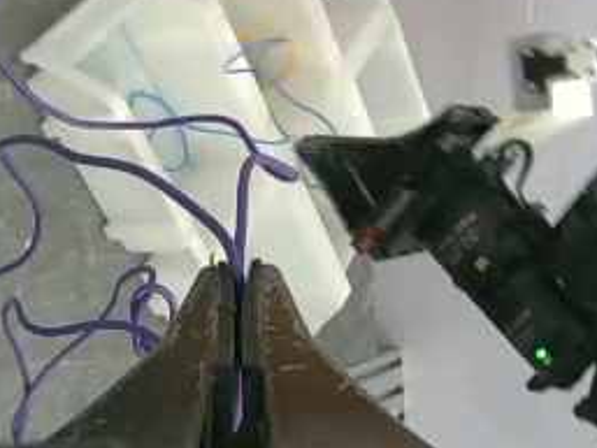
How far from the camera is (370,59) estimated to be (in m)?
0.877

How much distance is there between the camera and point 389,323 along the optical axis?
103.0cm

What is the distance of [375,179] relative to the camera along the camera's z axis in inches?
21.23

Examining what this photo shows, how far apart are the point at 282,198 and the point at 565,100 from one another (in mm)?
268

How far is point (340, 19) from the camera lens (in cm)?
81.8

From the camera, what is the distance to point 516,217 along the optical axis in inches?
19.63

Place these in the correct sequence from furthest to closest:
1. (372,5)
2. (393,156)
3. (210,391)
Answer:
(372,5) → (393,156) → (210,391)

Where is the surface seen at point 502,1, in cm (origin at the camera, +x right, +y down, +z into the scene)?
(20.9, -22.9, 92.9)

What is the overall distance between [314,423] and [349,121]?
70.3 centimetres

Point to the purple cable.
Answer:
[96,161]

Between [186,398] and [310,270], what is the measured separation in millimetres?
653

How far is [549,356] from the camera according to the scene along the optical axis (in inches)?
19.09

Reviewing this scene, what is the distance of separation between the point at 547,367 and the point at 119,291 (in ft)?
0.994

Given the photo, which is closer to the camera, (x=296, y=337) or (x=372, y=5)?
(x=296, y=337)

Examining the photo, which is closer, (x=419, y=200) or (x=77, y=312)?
(x=419, y=200)

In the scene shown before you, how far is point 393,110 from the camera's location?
90.6 cm

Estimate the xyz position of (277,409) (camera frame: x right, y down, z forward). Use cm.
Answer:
(-0.2, 1.7, 8.6)

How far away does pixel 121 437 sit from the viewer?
0.078m
